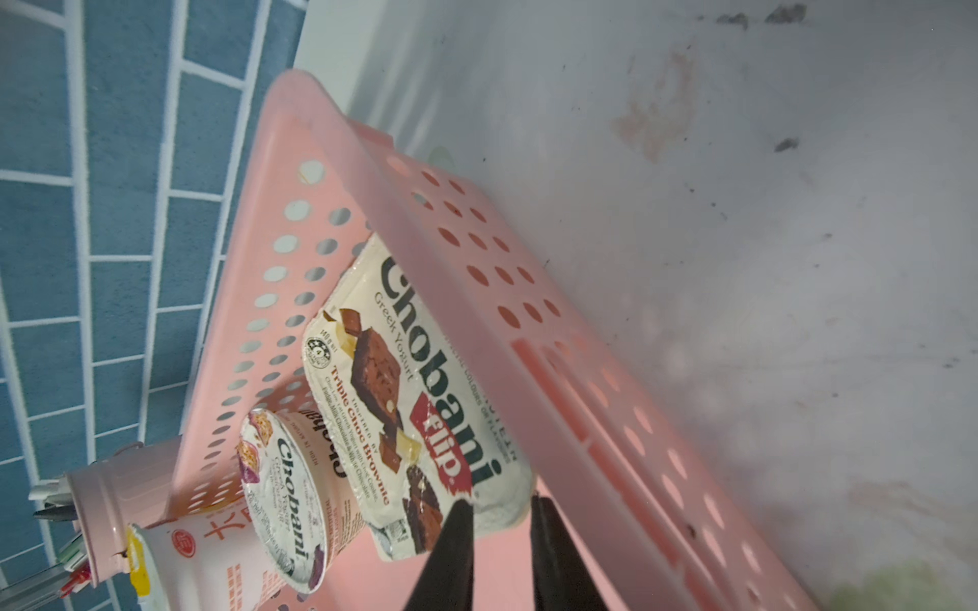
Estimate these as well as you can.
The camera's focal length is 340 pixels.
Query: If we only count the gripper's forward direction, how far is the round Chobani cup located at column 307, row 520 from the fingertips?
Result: 4.0 centimeters.
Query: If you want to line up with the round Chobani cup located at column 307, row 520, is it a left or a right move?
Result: Going by the photo, left.
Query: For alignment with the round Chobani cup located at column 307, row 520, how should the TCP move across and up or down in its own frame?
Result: It's 8.8 centimeters to the left and 6.4 centimeters down.
